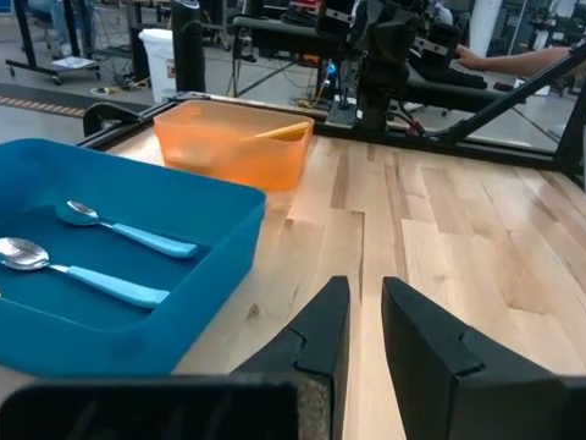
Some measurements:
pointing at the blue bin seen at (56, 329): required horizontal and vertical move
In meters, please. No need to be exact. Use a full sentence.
The gripper is lined up with the blue bin seen at (56, 329) once it moves 0.15 m to the left and 0.06 m down.
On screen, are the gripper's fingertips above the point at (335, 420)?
Yes.
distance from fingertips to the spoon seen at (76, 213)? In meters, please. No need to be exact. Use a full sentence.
Right now, the spoon seen at (76, 213) is 0.36 m from the gripper tips.
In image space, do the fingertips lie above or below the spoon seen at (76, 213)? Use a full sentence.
The fingertips appear below the spoon seen at (76, 213) in the camera image.
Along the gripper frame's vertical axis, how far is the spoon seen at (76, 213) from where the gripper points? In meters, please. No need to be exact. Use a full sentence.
For the arm to point straight at the spoon seen at (76, 213), its up/down shift in the end effector's frame is 0.06 m down.
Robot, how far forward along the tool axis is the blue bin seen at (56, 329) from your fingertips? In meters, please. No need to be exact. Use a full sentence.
The remaining forward travel before the fingers are even with the blue bin seen at (56, 329) is 0.07 m.
